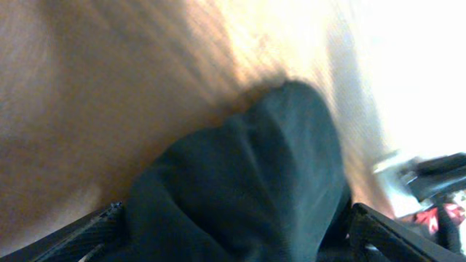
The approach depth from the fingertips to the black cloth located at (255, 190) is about 2.1 cm.
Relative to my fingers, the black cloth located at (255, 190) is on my right.
